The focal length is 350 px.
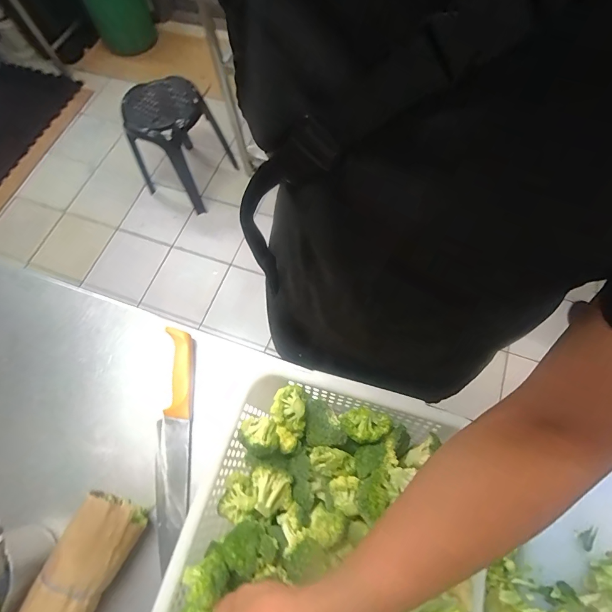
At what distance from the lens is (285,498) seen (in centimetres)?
41.9

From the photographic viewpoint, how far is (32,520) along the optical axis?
458 mm

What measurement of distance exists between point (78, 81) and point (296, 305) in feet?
7.197

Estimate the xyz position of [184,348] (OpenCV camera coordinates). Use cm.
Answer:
(-18.0, 6.4, 52.2)

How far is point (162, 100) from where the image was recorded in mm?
1322

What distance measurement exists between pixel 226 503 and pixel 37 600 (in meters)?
0.217

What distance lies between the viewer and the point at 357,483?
0.390 metres

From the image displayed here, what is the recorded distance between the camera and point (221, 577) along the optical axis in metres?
0.351

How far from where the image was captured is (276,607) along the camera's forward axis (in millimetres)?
275

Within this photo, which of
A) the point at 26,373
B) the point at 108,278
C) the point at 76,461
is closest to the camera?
the point at 76,461

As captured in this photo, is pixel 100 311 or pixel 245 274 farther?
pixel 245 274

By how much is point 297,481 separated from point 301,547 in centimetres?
6.7

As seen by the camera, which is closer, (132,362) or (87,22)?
(132,362)

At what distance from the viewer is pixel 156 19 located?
5.997ft

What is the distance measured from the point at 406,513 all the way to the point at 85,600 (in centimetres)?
38.0

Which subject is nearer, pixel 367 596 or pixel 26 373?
pixel 367 596

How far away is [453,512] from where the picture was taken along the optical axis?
26.0 centimetres

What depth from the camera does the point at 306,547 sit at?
14.49 inches

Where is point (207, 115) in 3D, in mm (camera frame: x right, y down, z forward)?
(-394, -760, 1408)

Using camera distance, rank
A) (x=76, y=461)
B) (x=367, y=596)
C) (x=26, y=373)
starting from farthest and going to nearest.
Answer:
(x=26, y=373)
(x=76, y=461)
(x=367, y=596)

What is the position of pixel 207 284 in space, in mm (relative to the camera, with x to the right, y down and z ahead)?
(-456, -101, 1638)

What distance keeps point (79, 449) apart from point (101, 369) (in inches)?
4.60

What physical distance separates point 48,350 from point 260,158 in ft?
4.365
